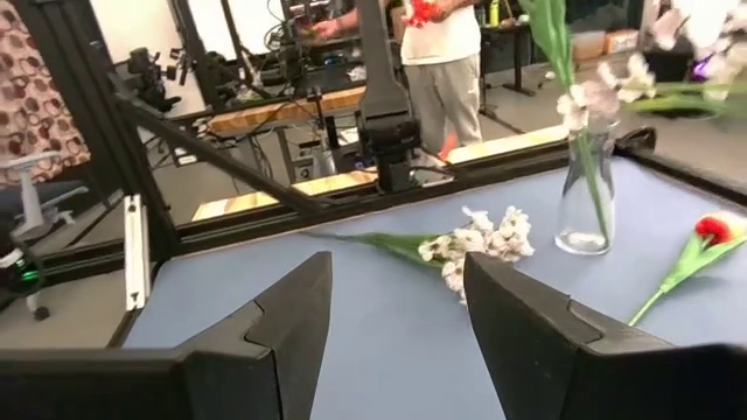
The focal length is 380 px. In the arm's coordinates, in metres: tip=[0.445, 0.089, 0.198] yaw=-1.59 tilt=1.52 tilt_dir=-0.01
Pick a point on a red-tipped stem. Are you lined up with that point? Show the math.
Red-tipped stem: at (700, 244)
Where the gripper would land if lowered vertically: below the image
Offset right in the image ~ 0.295 m
Offset up in the image ~ 0.237 m
Image right, in the arm's axes = (cos(yaw), sin(yaw)) = (cos(-1.59), sin(-1.59)) = (-0.019, -1.000)
Image up, in the arm's axes = (-sin(yaw), cos(yaw)) = (1.000, -0.019)
Move = offset right * image right + offset up * image up = 0.295 * (-0.019, -1.000) + 0.237 * (1.000, -0.019) = (0.231, -0.300) m
Goal = tip + move = (0.445, 0.089) + (0.231, -0.300) = (0.676, -0.211) m
Length of the move = sqrt(0.231**2 + (-0.300)**2) = 0.379 m
Lined up (within 0.02 m)? 0.379 >= 0.02, so no
